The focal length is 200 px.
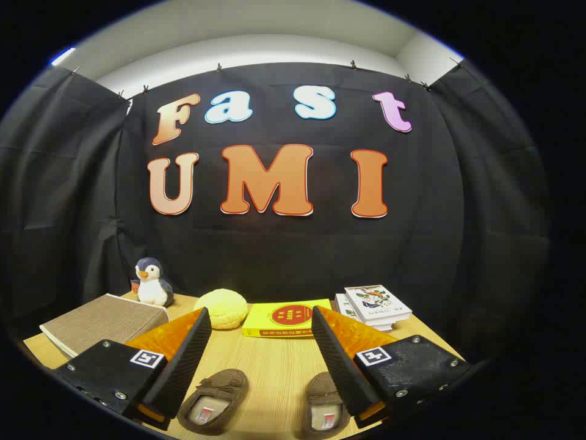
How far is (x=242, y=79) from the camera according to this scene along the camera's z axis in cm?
75.3

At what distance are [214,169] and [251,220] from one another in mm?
290

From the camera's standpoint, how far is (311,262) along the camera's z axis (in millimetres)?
742

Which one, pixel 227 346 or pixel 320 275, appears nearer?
pixel 227 346

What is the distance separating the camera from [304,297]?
0.742 m

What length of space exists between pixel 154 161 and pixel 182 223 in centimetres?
41.9

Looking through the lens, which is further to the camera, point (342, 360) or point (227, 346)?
point (227, 346)

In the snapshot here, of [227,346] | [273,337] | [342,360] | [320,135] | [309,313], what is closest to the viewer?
[342,360]

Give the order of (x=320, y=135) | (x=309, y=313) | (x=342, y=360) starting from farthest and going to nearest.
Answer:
(x=320, y=135) → (x=309, y=313) → (x=342, y=360)

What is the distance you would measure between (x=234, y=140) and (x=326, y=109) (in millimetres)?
426

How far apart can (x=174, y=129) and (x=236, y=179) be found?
501 millimetres

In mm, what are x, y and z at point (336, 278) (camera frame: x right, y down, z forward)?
(176, 259, 739)

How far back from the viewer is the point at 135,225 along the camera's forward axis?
791 millimetres

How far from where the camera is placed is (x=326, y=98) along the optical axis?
2.387 ft

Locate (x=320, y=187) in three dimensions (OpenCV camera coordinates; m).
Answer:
(0.103, -0.137, 0.737)

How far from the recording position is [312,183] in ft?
2.415

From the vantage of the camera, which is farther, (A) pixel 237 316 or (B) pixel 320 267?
(B) pixel 320 267

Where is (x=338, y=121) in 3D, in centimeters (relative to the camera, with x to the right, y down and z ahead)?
(20.6, -46.9, 73.6)

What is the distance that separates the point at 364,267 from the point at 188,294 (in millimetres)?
782

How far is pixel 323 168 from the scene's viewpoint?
28.96 inches

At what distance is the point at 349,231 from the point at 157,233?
2.783 feet

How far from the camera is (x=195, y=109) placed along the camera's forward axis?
0.772 m

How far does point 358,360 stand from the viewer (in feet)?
0.221
